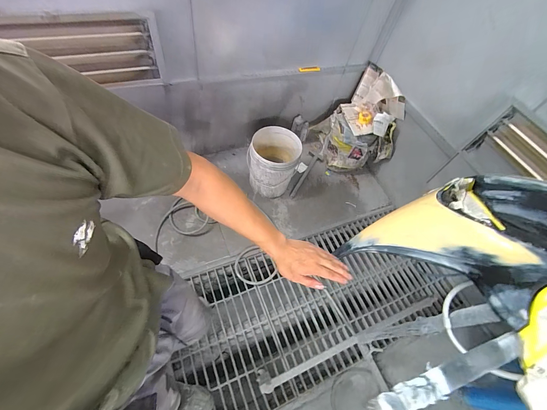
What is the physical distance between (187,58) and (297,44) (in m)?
0.56

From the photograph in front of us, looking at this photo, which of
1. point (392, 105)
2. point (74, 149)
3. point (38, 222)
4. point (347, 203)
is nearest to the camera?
point (38, 222)

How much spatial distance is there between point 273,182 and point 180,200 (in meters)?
0.55

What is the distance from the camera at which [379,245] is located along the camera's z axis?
2.514 feet

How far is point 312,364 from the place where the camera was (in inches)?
46.22

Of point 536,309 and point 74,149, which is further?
point 536,309

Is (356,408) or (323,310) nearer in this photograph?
(356,408)

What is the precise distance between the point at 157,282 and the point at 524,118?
1.50 m

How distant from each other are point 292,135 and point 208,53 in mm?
591

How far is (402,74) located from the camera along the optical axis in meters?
1.62

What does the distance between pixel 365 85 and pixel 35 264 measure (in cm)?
184.0

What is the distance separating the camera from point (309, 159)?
1.92m

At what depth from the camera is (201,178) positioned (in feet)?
1.41

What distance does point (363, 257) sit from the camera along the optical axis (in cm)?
161.6

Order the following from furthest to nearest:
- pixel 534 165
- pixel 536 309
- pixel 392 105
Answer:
pixel 392 105 → pixel 534 165 → pixel 536 309

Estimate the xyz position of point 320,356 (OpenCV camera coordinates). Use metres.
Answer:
(0.215, 0.695, 1.207)

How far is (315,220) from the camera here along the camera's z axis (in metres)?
1.69

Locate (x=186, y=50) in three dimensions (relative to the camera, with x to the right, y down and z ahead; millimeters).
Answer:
(-380, -676, 1152)

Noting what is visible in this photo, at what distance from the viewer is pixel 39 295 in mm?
203

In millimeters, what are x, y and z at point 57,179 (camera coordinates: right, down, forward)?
(-171, -21, 208)

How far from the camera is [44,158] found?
7.89 inches

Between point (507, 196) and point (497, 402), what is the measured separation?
1.03 m

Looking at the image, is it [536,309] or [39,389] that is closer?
[39,389]
